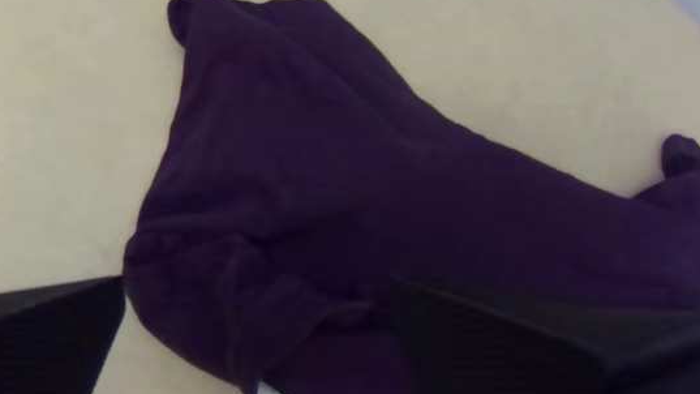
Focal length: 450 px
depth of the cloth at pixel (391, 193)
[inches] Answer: 7.9 inches.
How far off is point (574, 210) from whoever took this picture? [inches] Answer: 8.7 inches.
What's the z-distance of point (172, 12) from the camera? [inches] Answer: 8.1 inches.
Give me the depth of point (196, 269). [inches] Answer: 6.9 inches.
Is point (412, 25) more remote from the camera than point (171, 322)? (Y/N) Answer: Y.
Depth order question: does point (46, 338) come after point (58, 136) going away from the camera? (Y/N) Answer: N.
